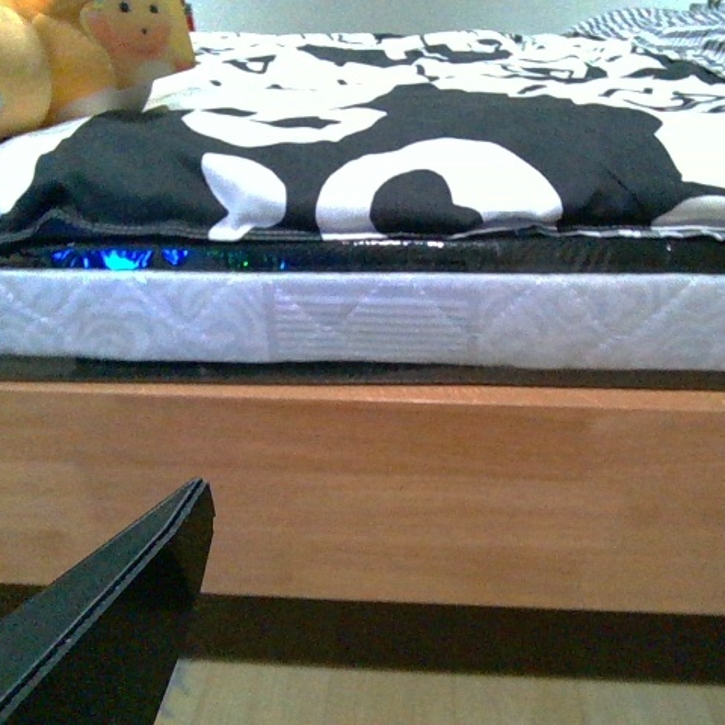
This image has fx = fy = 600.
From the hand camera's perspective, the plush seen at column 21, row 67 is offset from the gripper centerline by 4.9 centimeters up.
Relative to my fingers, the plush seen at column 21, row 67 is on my left.
